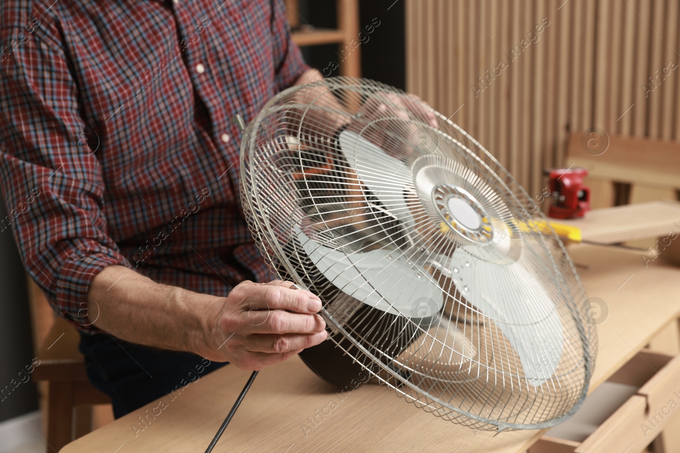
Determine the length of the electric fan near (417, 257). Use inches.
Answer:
17.4 in
